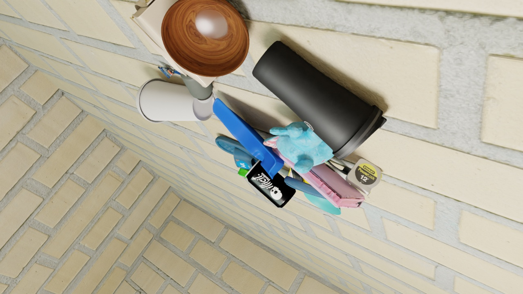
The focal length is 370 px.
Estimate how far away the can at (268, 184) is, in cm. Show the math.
Opposite edges: (252, 167), (289, 200)
Real span across the line of sight ≈ 15.0 cm
Span in the image = √((289 − 252)² + (200 − 167)²) = 50 px
Distance = focal length × real span / span in the image = 370 × 15.0 / 50 = 111.0 cm
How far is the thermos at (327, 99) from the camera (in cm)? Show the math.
Opposite edges: (270, 46), (366, 140)
Real span across the line of sight ≈ 22.4 cm
Span in the image = √((366 − 270)² + (140 − 46)²) = 134 px
Distance = focal length × real span / span in the image = 370 × 22.4 / 134 = 61.9 cm
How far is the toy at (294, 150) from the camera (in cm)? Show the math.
Opposite edges: (274, 126), (319, 164)
Real span across the line of sight ≈ 11.8 cm
Span in the image = √((319 − 274)² + (164 − 126)²) = 59 px
Distance = focal length × real span / span in the image = 370 × 11.8 / 59 = 74.0 cm
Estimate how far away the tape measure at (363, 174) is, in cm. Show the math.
Opposite edges: (352, 167), (377, 185)
Real span across the line of sight ≈ 6.5 cm
Span in the image = √((377 − 352)² + (185 − 167)²) = 31 px
Distance = focal length × real span / span in the image = 370 × 6.5 / 31 = 77.6 cm
